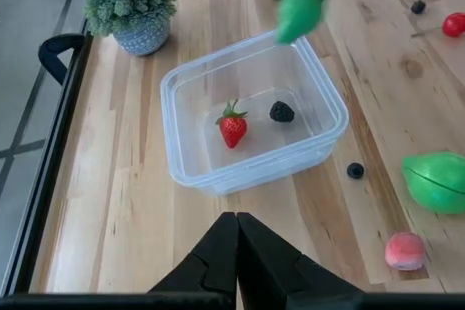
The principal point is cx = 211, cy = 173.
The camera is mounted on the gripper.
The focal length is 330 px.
(1) How far is the blackberry from the fingertips along the camera's axes (x forward, y left, z up)? Express x, y, z in cm as the signed offset from the fingertips to it.
Solution: (25.0, -6.9, 8.6)
(2) Give the small dark berry's location relative to the fingertip point as (x, y, z) in cm; axes follow the camera with x forward, y left, z up.
Solution: (20.0, -12.9, 2.1)
(3) Using camera axes x forward, y left, z up, what displacement in cm would take the gripper's fingertips to the green ball?
Solution: (13.2, -16.3, 1.2)
